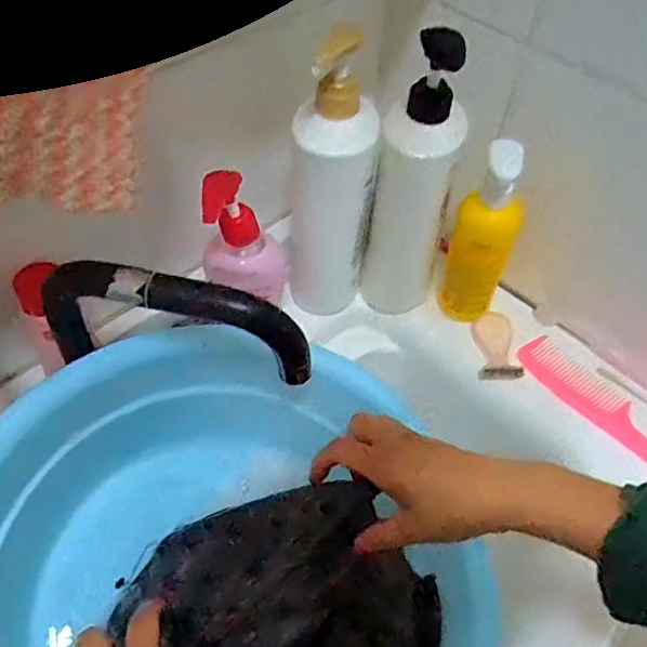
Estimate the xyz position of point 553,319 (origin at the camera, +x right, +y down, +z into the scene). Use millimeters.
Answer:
(251, -4, 668)

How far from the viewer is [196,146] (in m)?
0.60

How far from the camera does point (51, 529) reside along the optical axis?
49.2cm

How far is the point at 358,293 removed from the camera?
0.66 m

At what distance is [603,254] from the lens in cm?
62.5

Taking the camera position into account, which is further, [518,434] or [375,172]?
[518,434]

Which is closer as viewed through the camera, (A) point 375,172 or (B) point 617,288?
(A) point 375,172

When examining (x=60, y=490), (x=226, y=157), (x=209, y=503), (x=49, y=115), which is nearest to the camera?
(x=49, y=115)

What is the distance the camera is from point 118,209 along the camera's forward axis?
369mm

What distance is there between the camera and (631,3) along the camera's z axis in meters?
0.51

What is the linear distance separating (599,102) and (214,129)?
36.3 centimetres

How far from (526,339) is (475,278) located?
10.0 cm

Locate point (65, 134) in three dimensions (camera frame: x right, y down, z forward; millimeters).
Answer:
(-136, -99, 321)

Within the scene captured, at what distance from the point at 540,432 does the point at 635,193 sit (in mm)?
244

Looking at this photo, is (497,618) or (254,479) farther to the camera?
(254,479)

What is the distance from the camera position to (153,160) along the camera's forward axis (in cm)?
58.5

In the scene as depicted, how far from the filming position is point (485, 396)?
608 mm

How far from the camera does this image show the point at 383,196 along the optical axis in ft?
1.78

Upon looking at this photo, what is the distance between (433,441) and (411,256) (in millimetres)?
234

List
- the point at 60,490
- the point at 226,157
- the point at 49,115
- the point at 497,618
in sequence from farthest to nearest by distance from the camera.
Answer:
1. the point at 226,157
2. the point at 60,490
3. the point at 497,618
4. the point at 49,115

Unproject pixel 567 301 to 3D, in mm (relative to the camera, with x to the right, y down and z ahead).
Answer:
(264, -24, 661)

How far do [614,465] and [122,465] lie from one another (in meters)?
0.44

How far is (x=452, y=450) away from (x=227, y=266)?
0.25m
